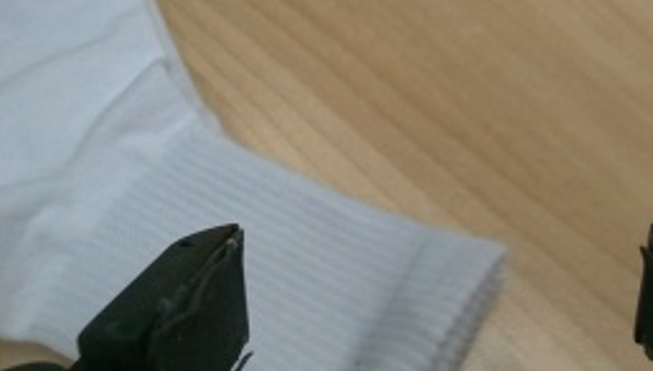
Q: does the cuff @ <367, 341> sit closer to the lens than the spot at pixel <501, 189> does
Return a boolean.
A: true
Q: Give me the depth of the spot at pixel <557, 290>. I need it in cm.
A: 14.6 cm
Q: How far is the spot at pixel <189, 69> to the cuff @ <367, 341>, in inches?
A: 4.6 in
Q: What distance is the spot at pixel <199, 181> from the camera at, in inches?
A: 6.6 in
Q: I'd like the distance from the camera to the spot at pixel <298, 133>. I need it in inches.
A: 7.2 in
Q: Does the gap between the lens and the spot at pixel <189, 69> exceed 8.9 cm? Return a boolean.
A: true
